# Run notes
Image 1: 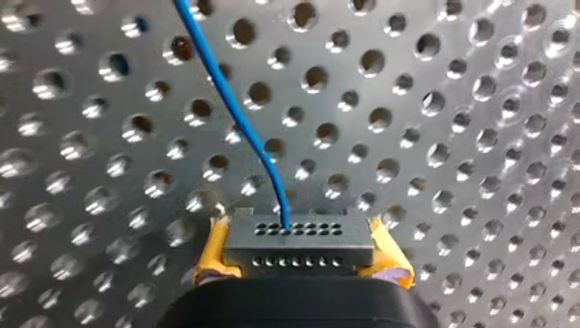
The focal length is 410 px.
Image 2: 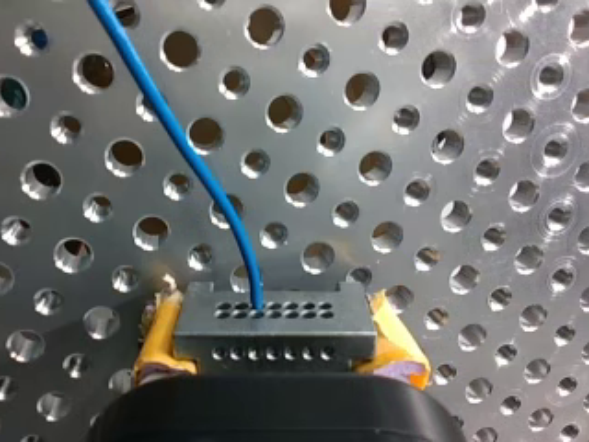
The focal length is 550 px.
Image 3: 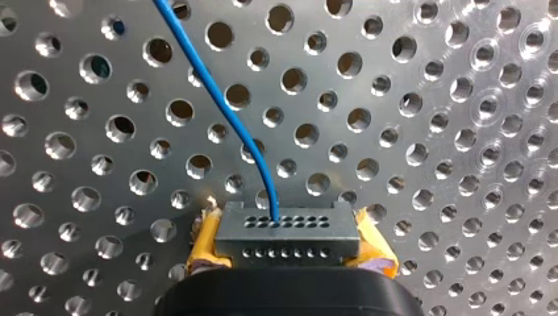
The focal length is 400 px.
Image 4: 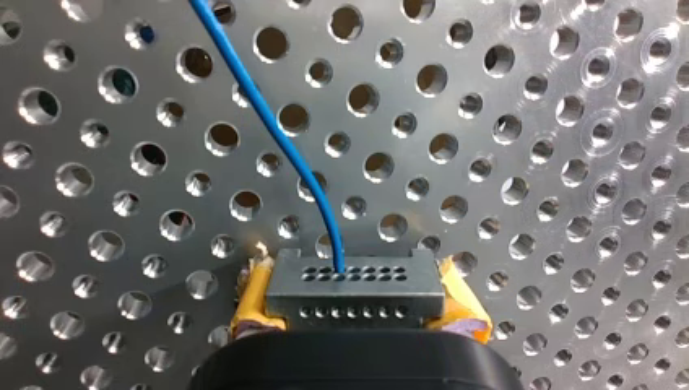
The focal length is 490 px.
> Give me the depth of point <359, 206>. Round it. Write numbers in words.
Fifteen centimetres.
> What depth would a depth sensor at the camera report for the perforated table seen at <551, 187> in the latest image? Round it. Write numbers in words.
Sixteen centimetres.
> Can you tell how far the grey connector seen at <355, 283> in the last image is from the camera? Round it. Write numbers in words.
Eleven centimetres.
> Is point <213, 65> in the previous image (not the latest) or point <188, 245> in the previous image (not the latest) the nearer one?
Point <213, 65> in the previous image (not the latest).
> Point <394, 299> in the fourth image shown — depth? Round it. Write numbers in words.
Eleven centimetres.
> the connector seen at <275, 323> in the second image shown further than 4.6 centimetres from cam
Yes.
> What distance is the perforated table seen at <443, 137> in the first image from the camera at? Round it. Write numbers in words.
Sixteen centimetres.
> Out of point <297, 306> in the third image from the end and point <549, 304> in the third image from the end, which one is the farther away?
Point <549, 304> in the third image from the end.
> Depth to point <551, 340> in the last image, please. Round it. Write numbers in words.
Eighteen centimetres.
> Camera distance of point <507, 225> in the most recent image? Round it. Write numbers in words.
Sixteen centimetres.
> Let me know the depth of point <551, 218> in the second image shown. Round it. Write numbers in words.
Seventeen centimetres.
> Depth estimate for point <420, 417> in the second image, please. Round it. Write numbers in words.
Eight centimetres.
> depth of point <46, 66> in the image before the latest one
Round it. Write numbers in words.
Twelve centimetres.
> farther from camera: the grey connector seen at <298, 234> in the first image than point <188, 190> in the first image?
No.
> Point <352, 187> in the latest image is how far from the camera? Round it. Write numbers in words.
Fourteen centimetres.
